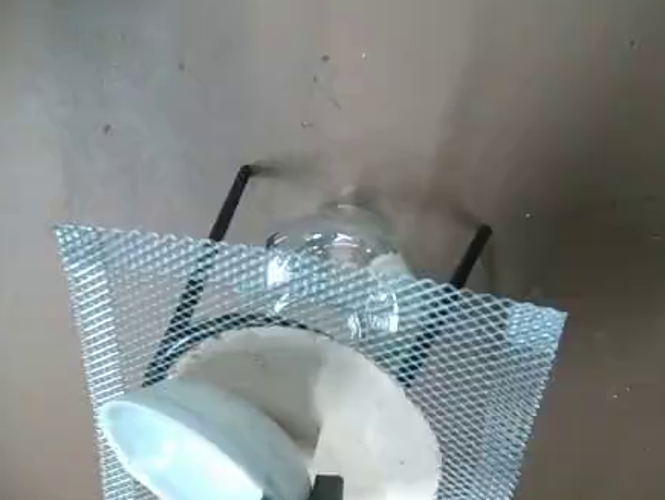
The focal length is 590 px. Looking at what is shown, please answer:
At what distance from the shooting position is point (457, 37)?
23.4cm

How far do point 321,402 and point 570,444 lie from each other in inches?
8.28

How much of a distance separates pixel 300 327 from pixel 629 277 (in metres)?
0.18

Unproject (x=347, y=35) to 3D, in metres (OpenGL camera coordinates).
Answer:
(0.006, 0.085, -0.242)

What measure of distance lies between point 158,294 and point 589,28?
0.597ft

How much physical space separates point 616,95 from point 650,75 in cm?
1.3

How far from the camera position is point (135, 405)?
13.6 cm

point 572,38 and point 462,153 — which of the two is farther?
point 462,153

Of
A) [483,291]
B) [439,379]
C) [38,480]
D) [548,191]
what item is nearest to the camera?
[439,379]

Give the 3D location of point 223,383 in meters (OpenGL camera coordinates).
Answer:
(-0.027, -0.033, -0.145)

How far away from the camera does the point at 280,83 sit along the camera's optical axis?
0.26 m

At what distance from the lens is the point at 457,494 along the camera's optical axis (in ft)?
0.51

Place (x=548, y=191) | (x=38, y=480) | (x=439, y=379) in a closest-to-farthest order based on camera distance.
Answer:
(x=439, y=379) < (x=548, y=191) < (x=38, y=480)

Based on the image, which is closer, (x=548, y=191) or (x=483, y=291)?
(x=548, y=191)

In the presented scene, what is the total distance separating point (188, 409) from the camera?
0.13m

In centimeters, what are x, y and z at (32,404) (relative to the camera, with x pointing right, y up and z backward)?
(-19.0, -9.8, -36.9)

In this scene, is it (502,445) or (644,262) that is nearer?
(502,445)

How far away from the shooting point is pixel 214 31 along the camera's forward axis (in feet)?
0.83

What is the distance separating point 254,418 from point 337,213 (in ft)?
0.48

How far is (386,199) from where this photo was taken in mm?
266

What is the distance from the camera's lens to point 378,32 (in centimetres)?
23.9

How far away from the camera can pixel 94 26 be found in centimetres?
26.3

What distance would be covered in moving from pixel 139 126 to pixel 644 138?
215 mm
